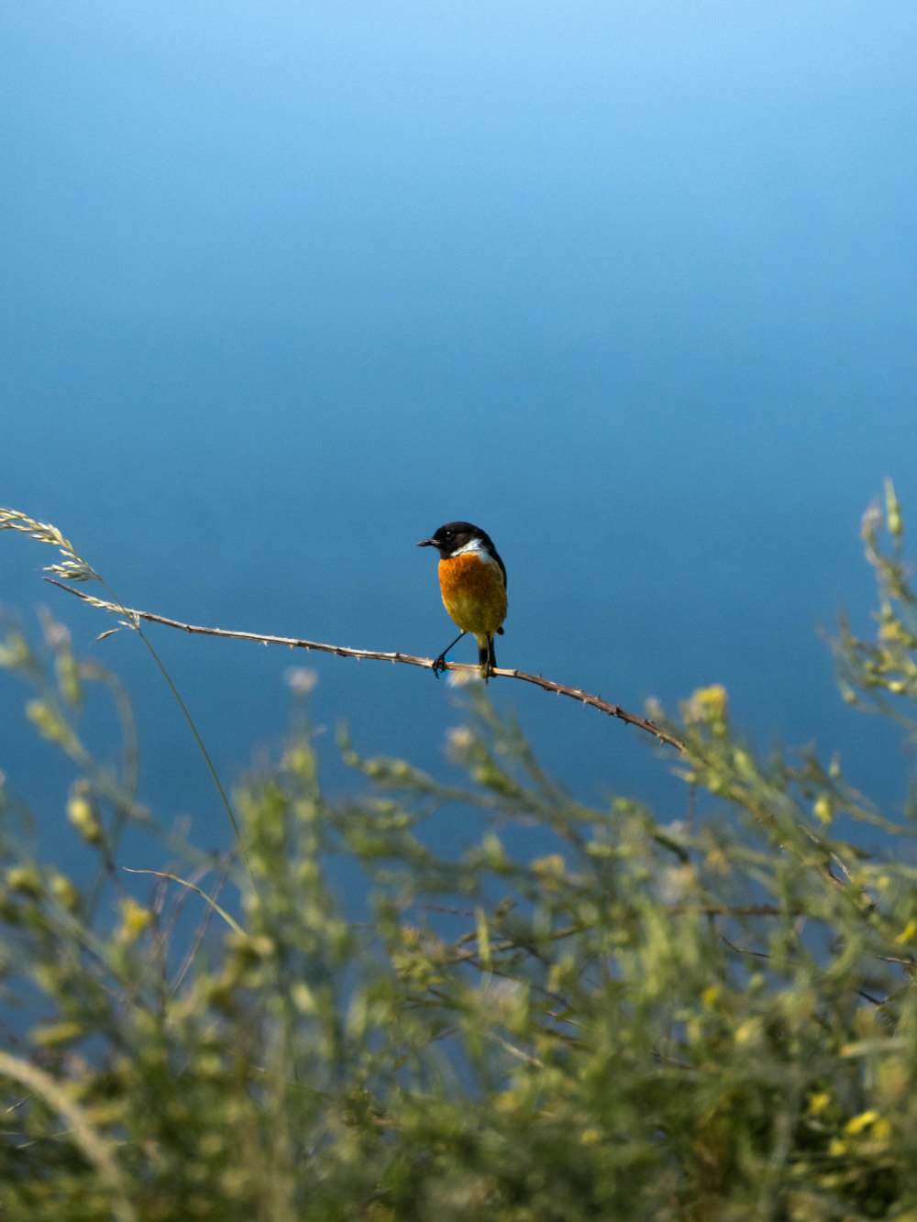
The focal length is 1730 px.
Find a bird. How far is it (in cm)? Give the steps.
Pixel: (471, 588)
Edges: (460, 522), (486, 682)
Size in the image = √((486 − 460)² + (682 − 522)²) = 162 px
Real size ≈ 10.8 cm
Depth = focal length × real size / size in the image = 1730 × 10.8 / 162 = 115.3 cm
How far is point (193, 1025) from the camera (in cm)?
52.1
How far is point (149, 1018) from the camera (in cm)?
52.2
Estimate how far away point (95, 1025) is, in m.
0.520
